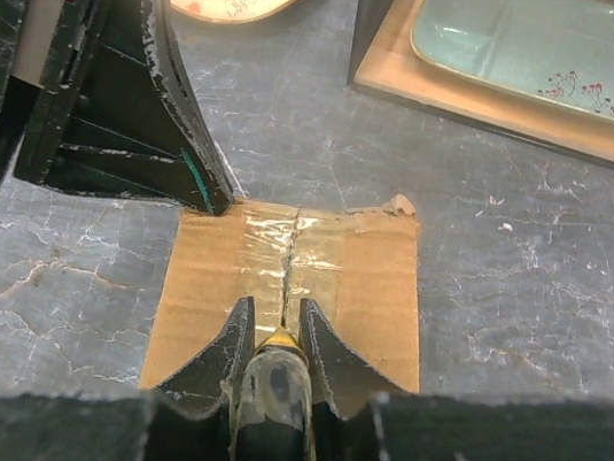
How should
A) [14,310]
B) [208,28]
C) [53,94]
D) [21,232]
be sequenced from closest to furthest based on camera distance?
[53,94] < [14,310] < [21,232] < [208,28]

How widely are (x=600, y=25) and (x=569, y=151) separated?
12.4 centimetres

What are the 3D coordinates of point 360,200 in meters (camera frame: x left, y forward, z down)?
(-0.044, 0.371, -0.024)

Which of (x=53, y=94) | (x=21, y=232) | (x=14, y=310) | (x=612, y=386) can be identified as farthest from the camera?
(x=21, y=232)

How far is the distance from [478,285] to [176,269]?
23.4cm

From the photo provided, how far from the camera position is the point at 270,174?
1.259 feet

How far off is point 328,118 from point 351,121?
21 millimetres

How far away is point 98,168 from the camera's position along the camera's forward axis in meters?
0.164

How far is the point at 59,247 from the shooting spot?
35.2cm

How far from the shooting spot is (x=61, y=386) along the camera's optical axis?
11.90 inches

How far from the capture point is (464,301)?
33.2cm

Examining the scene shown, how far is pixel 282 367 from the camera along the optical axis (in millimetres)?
91

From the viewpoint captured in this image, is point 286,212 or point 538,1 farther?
point 538,1

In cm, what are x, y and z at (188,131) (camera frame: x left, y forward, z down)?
(4.4, 16.5, -3.6)

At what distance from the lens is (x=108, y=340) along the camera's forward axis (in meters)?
0.317

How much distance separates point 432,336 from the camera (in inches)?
12.61

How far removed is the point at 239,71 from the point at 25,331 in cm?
29.5

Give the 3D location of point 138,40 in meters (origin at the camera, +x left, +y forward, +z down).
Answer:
(0.048, 0.128, -0.054)

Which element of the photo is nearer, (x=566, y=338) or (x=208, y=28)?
(x=566, y=338)

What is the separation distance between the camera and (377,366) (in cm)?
17.8

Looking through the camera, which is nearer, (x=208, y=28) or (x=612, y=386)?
(x=612, y=386)

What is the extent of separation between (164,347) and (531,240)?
0.293 m

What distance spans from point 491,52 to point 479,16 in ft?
0.144
